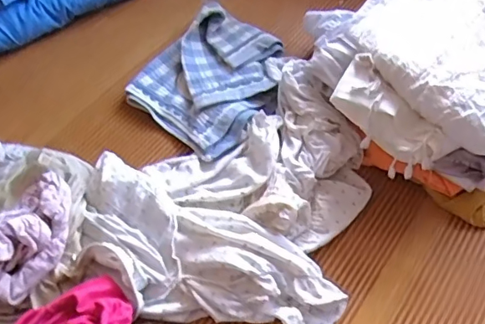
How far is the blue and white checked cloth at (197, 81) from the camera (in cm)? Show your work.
Edges: (265, 31), (166, 132)
Physical size ~ 24.9 cm
Size in pixels = sqrt((265 - 166)**2 + (132 - 31)**2) = 141 px
Focal length ~ 500 px
Depth = focal length * physical size / size in pixels = 500 * 24.9 / 141 = 88.3 cm
